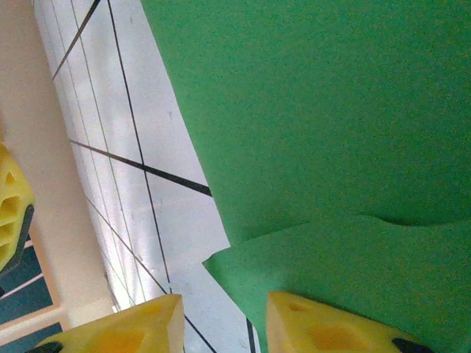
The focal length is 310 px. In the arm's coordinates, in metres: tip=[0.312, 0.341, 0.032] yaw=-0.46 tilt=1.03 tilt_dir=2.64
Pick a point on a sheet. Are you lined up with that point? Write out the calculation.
Sheet: pixel (320, 103)
Spot straight below the gripper: (264, 290)
Gap right in the image ≈ 0.013 m
Gap up in the image ≈ 0.059 m
Image right, in the arm's axes = (cos(yaw), sin(yaw)) = (cos(-0.46), sin(-0.46)) = (0.896, -0.444)
Image up, in the arm's axes = (-sin(yaw), cos(yaw)) = (0.444, 0.896)
Move = gap right · image right + gap up · image up = 0.013 · (0.896, -0.444) + 0.059 · (0.444, 0.896) = (0.038, 0.047) m
New position = tip + move = (0.312, 0.341) + (0.038, 0.047) = (0.350, 0.388) m
Distance to move = √(0.038² + 0.047²) = 0.060 m
Lined up (within 0.02 m)? 0.060 ≥ 0.02, so no
